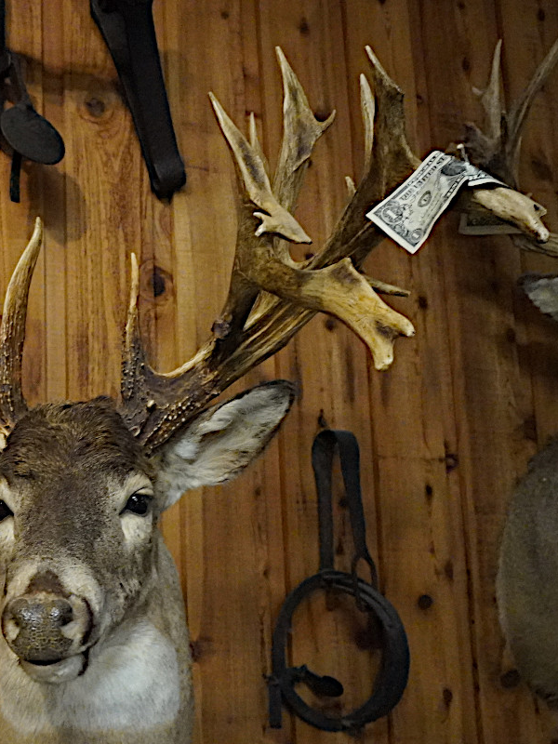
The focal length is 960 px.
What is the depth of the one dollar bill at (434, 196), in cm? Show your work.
Edge pixels: (393, 240), (471, 164)
Actual span ≈ 19.3 cm
Span in pixels = √((471 − 393)² + (240 − 164)²) = 109 px
Distance = focal length × actual span ÷ span in pixels = 960 × 19.3 ÷ 109 = 170.0 cm
